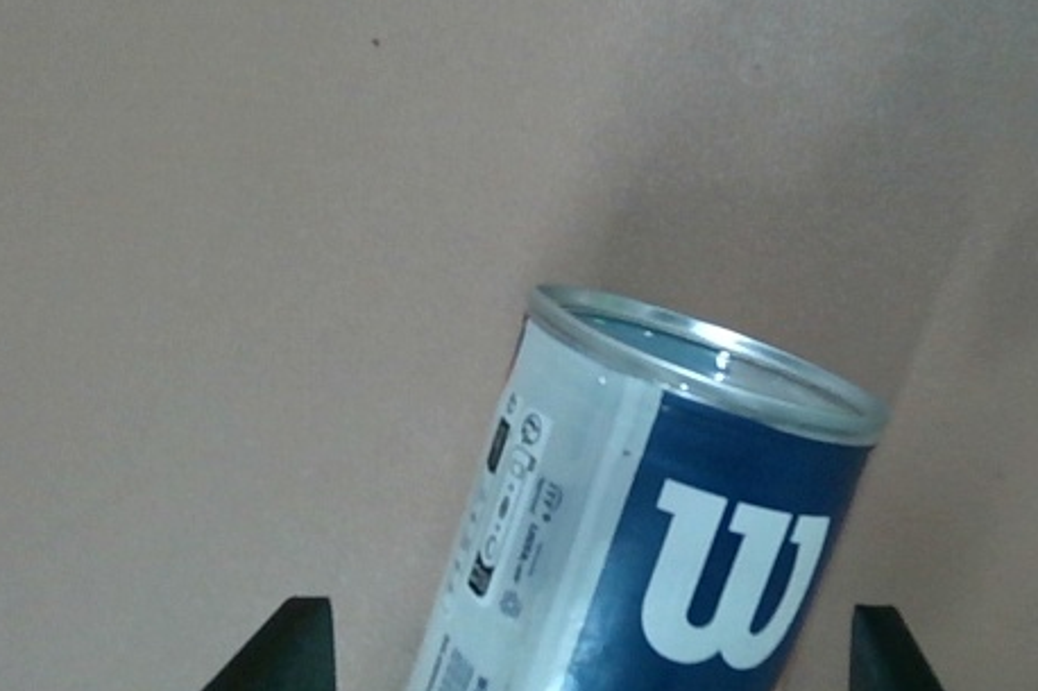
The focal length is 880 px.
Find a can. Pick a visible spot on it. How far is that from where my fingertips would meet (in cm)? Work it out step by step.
Where the fingertips would meet: pixel (593, 656), depth ≈ 16.4 cm
Can: pixel (669, 472), depth ≈ 14.4 cm
Ahead = object depth − fingertip depth = 14.4 − 16.4 = -2.0 cm
Right of the fingertips ≈ 1.4 cm
Down from the fingertips ≈ -3.8 cm
Distance = √(ahead² + right² + down²) = √((-2.0)² + 1.4² + (-3.8)²) = 4.5 cm
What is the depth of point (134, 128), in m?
0.222
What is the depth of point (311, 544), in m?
0.230
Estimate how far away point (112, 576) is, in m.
0.236
